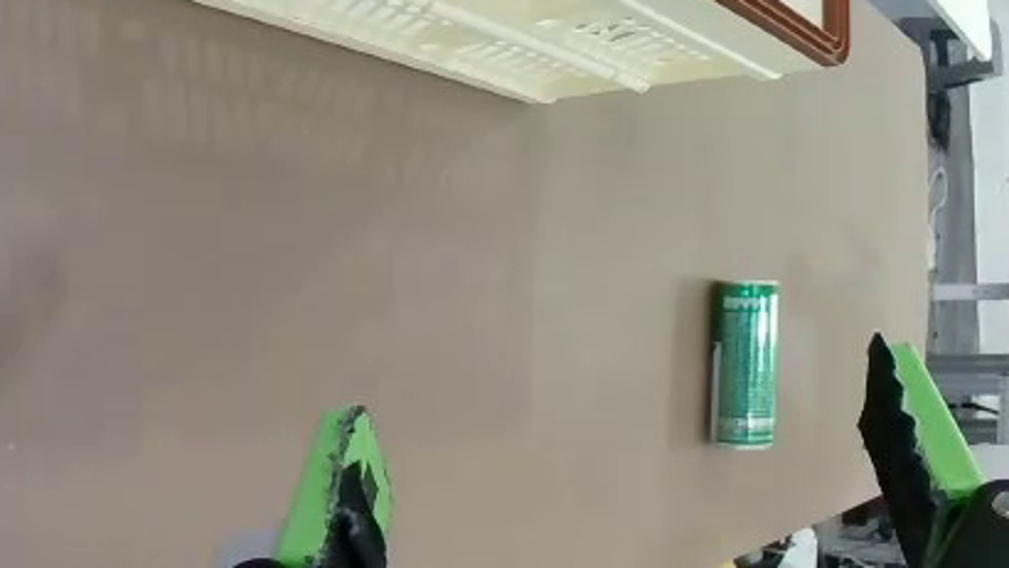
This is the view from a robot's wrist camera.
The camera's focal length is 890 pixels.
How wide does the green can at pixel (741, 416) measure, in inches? 2.0in
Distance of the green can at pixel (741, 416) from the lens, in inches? 26.0in or so.
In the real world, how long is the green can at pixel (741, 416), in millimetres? Roughly 132mm at its longest.
